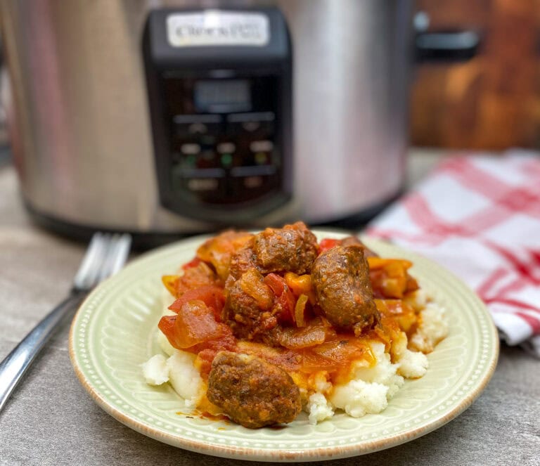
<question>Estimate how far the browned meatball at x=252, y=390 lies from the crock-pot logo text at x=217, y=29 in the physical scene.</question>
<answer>278 mm</answer>
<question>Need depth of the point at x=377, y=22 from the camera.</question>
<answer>674 mm</answer>
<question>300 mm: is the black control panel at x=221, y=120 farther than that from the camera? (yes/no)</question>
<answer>yes</answer>
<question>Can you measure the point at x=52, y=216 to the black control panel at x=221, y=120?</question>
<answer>162 mm</answer>
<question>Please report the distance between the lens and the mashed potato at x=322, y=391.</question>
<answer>477 mm</answer>
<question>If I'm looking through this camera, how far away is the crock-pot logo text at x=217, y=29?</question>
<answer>627 mm</answer>
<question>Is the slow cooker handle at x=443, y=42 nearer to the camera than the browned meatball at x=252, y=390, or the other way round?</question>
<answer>the browned meatball</answer>
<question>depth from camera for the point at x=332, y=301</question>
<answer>481 mm</answer>
